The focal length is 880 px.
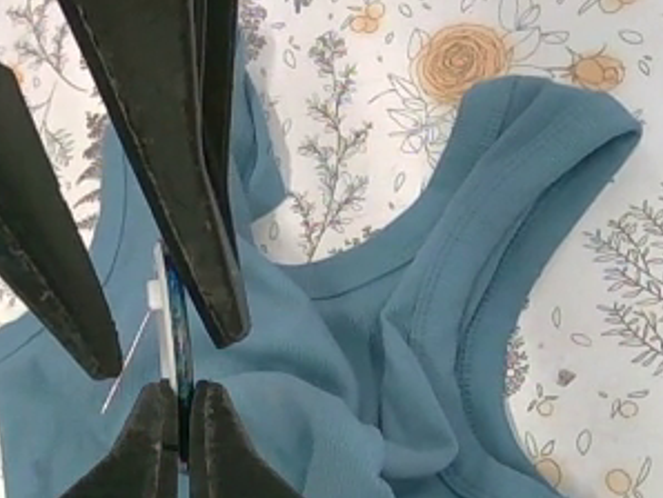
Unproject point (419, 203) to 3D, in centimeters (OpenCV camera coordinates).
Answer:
(3.6, -1.9, 37.9)

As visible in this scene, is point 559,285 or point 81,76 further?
point 81,76

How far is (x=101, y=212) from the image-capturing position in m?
0.42

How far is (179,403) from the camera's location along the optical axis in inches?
5.10

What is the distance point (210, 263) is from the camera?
141mm

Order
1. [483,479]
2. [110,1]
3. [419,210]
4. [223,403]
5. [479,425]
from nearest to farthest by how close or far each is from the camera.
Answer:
[110,1]
[223,403]
[483,479]
[479,425]
[419,210]

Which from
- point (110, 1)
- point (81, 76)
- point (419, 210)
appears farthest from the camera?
point (81, 76)

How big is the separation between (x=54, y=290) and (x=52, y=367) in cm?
26.5

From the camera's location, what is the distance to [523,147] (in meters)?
0.35

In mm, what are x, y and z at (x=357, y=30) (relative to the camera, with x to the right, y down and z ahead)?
(11, -102, 421)

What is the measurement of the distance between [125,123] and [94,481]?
5.2cm

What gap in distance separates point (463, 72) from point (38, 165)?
0.28m

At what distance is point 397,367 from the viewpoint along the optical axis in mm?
334

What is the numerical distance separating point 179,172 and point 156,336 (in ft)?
0.85

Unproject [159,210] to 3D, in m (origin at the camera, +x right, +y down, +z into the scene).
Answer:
(-0.027, -0.006, 0.133)

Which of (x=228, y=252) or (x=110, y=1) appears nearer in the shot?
(x=110, y=1)

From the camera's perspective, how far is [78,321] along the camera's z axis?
0.465 feet

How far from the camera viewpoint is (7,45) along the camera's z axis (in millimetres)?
484

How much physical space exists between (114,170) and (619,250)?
9.15 inches

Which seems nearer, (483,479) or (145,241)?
(483,479)

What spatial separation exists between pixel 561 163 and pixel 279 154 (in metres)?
0.13

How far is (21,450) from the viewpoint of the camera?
0.39 m

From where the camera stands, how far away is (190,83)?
0.395ft
